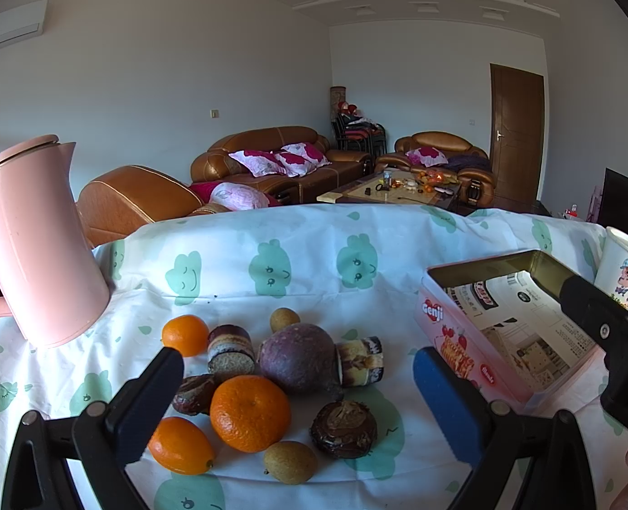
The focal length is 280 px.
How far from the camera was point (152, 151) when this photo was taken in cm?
199.5

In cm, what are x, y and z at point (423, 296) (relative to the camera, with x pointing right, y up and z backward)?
(9.6, -3.5, -22.5)

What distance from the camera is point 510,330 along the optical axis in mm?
212

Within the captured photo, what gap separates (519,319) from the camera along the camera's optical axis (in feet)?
0.73

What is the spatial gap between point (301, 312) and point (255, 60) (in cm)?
347.2

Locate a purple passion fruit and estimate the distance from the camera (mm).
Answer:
(297,357), 156 mm

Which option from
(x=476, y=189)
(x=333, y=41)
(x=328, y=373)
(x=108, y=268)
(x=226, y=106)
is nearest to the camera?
(x=328, y=373)

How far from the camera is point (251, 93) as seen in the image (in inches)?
109.45

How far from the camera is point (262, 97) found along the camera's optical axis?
9.626 ft

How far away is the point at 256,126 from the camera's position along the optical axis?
2976mm

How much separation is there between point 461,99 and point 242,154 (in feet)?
10.97

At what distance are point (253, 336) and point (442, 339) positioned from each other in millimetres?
158

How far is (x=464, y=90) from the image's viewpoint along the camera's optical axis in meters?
3.17

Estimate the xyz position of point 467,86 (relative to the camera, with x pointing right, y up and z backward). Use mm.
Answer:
(2332, 2540, -3118)

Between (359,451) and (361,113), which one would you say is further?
(361,113)

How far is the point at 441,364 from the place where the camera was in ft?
0.28

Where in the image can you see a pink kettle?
[34,242]

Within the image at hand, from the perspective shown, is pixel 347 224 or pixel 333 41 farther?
pixel 333 41

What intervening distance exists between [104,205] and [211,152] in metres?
1.55
